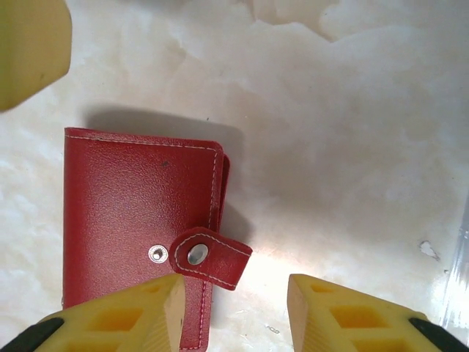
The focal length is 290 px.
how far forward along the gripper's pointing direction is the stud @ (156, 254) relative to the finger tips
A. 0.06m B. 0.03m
B

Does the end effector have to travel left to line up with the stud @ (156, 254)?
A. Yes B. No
A

